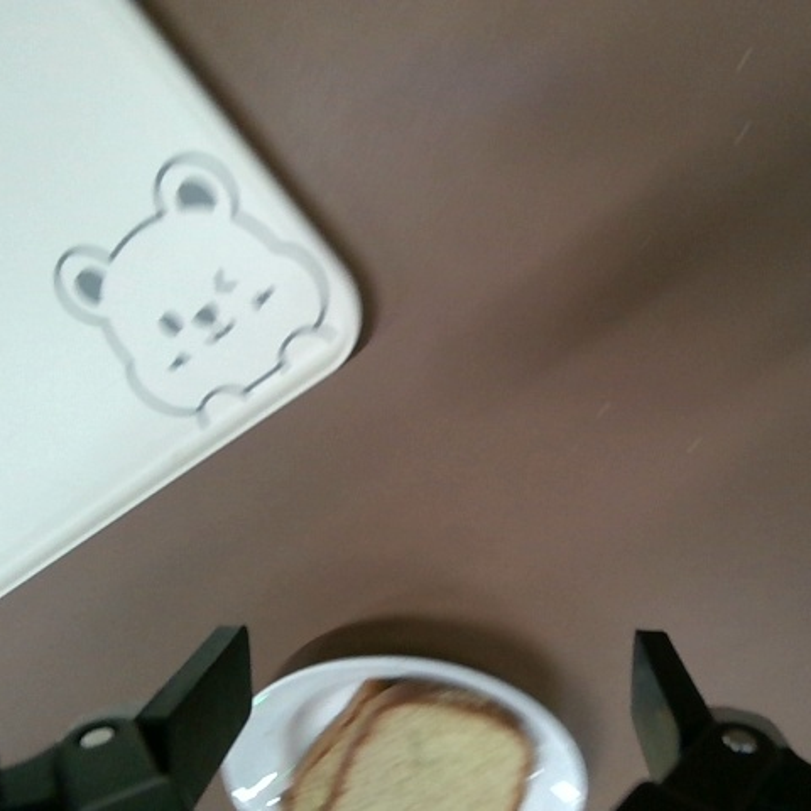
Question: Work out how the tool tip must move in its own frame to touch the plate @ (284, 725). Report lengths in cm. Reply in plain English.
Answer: The arm brings its fingertips to the plate @ (284, 725) by translating the gripper 11.7 cm to the left, 16.7 cm down and 22.8 cm forward.

